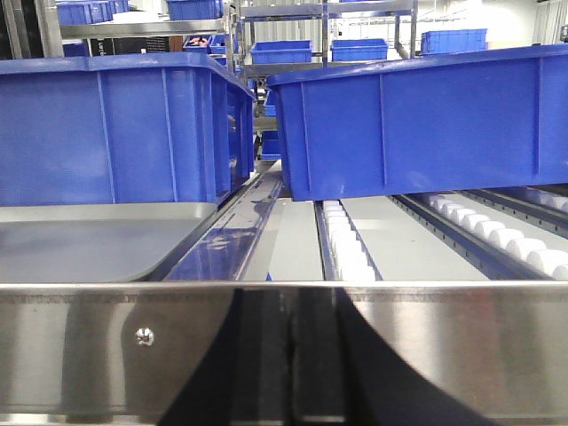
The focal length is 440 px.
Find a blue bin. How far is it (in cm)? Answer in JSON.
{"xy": [466, 120], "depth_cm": 57.1}
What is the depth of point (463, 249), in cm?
42.8
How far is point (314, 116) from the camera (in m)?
0.587
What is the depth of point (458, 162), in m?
0.583
